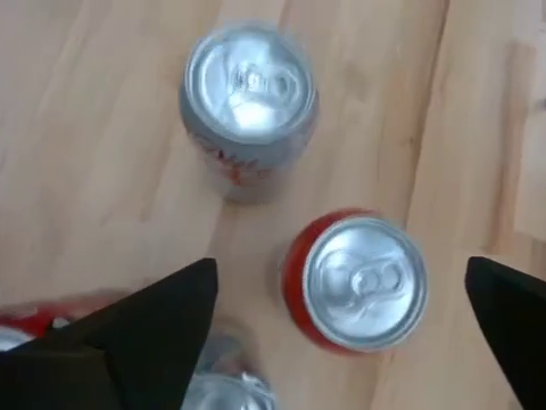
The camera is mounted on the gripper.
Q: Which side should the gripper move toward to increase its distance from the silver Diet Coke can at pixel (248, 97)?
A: right
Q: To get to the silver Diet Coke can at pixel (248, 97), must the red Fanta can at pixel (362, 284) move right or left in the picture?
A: left
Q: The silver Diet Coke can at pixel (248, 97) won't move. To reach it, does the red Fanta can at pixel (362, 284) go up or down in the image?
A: up
